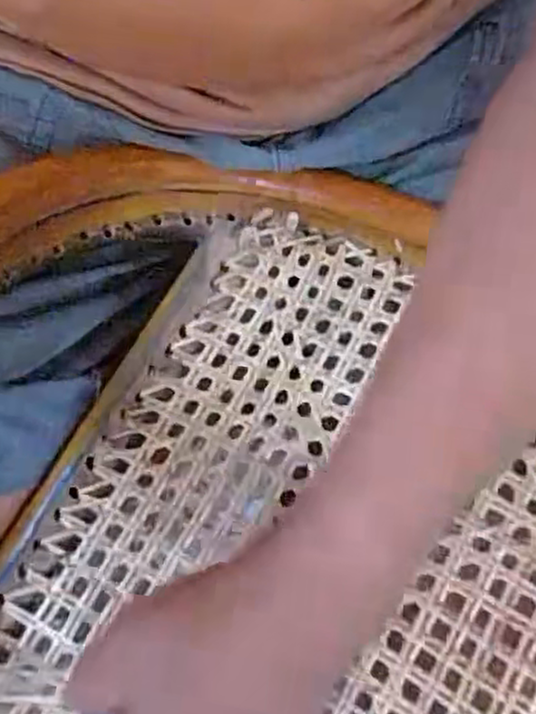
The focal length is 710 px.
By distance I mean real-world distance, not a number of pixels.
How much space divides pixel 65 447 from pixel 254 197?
0.155m

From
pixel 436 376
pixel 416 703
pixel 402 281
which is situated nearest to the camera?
pixel 436 376

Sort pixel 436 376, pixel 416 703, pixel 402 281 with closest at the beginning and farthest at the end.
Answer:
pixel 436 376, pixel 416 703, pixel 402 281

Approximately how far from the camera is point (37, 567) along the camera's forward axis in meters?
0.321

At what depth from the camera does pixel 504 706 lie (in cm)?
31.3

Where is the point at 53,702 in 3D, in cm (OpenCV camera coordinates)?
(-9.3, 14.6, 31.4)

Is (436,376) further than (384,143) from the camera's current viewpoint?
No

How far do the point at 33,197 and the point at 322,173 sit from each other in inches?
5.76

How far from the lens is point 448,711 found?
0.313 meters

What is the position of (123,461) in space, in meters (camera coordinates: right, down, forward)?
(-0.068, 0.047, 0.330)

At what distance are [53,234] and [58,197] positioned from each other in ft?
0.058

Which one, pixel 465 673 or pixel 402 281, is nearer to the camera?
pixel 465 673

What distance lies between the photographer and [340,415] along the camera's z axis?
339 mm

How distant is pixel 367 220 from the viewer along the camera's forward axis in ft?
1.187

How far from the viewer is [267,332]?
34.7 centimetres

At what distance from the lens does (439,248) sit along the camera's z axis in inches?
9.91

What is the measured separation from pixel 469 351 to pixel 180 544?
16.1cm

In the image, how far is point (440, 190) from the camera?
1.177 feet

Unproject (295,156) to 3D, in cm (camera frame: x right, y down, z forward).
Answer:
(1.3, -10.5, 36.1)

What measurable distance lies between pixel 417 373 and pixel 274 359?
0.373 ft

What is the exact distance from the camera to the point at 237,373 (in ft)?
1.119

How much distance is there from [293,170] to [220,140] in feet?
0.133

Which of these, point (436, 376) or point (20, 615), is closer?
point (436, 376)
